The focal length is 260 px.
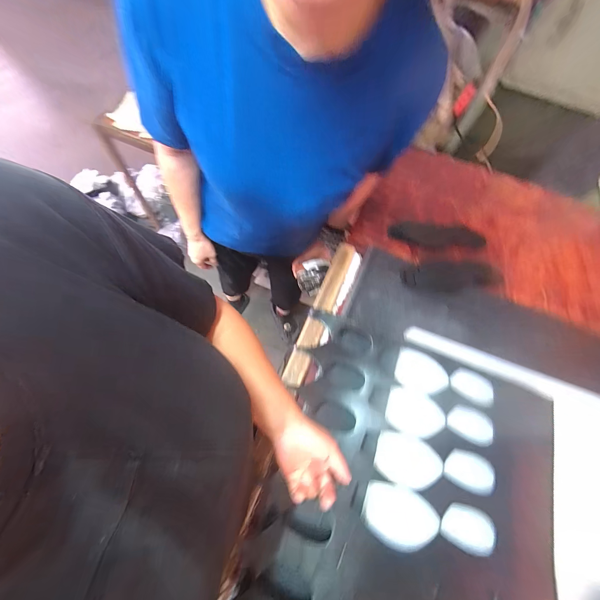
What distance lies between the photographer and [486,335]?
19.58 inches

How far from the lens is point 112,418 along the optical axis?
0.16 metres

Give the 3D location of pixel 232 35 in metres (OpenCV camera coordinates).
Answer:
(-0.070, -0.276, 0.271)

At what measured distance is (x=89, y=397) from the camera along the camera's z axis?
150 millimetres

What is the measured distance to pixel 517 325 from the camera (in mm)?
510

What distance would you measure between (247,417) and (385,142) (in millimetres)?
433

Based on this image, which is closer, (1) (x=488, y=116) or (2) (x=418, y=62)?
(2) (x=418, y=62)

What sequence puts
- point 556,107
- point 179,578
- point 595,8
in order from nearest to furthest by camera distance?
point 179,578
point 595,8
point 556,107

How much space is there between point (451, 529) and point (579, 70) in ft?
6.35

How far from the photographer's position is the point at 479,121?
1.49 m

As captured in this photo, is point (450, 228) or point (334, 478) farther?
point (450, 228)

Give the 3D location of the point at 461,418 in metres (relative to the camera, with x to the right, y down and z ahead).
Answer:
(0.249, 0.183, 0.400)

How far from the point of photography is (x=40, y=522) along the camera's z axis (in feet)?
0.43

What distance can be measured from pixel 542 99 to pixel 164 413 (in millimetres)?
2028

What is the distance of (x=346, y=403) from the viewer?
42.2 centimetres

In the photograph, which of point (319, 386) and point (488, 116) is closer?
point (319, 386)

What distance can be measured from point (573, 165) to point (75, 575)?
92.93 inches

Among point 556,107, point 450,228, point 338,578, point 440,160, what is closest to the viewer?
point 338,578

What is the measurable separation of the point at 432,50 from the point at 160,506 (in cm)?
50.5

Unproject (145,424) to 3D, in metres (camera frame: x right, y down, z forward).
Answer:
(-0.102, 0.082, 0.172)

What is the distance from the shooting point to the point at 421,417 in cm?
40.2

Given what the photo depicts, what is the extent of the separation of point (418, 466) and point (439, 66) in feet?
1.72

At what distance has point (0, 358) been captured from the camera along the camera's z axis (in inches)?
4.96
